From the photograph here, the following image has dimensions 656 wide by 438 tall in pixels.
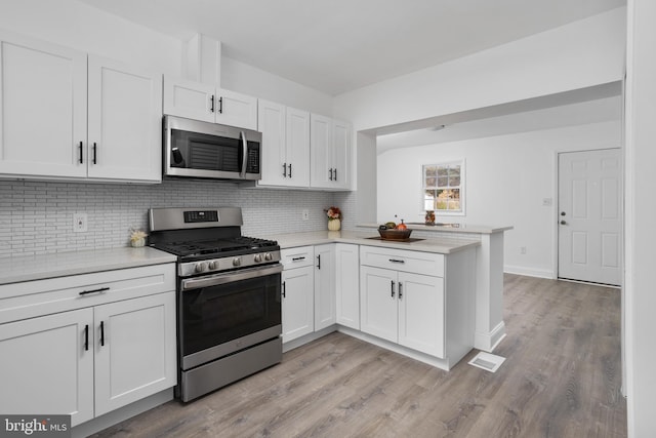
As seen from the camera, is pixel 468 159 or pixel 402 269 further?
pixel 468 159

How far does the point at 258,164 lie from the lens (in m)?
2.77

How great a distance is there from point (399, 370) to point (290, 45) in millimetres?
2752

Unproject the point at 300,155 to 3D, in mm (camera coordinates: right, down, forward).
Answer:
(-264, -617, 3217)

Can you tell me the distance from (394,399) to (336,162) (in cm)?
235

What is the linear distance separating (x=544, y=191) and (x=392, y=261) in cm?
408

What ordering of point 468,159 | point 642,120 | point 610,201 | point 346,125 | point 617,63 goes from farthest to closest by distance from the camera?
point 468,159, point 610,201, point 346,125, point 617,63, point 642,120

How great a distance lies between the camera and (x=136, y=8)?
7.48 feet

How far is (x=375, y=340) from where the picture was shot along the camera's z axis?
9.62 ft

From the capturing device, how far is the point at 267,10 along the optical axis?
231cm

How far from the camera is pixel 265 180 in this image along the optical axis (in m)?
2.92

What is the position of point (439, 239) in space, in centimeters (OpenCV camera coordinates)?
(100, 18, 298)

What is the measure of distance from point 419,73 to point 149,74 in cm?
239

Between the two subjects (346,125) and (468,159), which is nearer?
(346,125)

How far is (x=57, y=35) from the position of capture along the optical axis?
2.13 m

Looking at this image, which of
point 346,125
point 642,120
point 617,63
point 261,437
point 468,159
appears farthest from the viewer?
point 468,159

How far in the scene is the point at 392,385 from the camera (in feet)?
7.47

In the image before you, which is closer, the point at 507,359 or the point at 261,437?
the point at 261,437

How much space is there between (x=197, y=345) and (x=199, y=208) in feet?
3.67

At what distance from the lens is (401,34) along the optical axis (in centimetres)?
261

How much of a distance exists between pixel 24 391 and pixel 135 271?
69 centimetres

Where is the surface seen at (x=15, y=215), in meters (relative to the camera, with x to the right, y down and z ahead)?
(-1.88, -0.02, 2.00)

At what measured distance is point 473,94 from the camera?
291 centimetres
